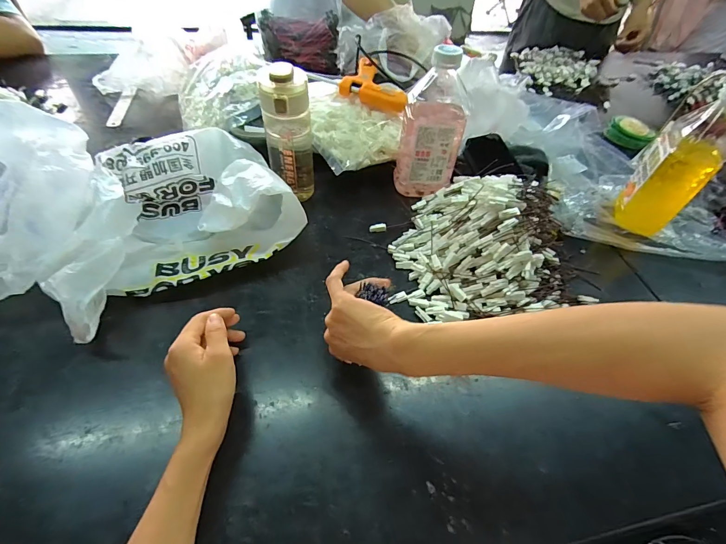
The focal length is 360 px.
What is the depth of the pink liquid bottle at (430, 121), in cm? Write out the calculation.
Edge pixels: (445, 44), (421, 197)
Actual size ~ 24.5 cm
Apparent size = sqrt((445 - 421)**2 + (197 - 44)**2) = 155 px
Distance = focal length * actual size / apparent size = 360 * 24.5 / 155 = 56.9 cm
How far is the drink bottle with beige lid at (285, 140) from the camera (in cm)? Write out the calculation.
Edge pixels: (288, 62), (299, 201)
Actual size ~ 20.7 cm
Apparent size = sqrt((299 - 288)**2 + (201 - 62)**2) = 139 px
Distance = focal length * actual size / apparent size = 360 * 20.7 / 139 = 53.6 cm
